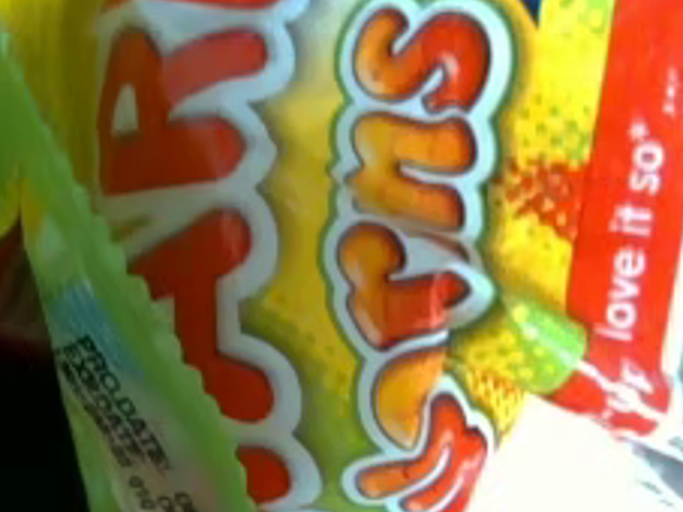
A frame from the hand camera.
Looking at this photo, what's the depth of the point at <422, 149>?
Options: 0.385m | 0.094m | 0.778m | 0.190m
0.094m
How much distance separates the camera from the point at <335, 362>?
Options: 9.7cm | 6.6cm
9.7cm
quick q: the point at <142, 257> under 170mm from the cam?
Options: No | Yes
Yes
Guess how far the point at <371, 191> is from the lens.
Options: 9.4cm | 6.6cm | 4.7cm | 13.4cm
9.4cm
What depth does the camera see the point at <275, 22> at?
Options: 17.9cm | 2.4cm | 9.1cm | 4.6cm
9.1cm
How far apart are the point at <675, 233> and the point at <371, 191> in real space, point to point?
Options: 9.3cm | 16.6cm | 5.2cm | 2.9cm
2.9cm
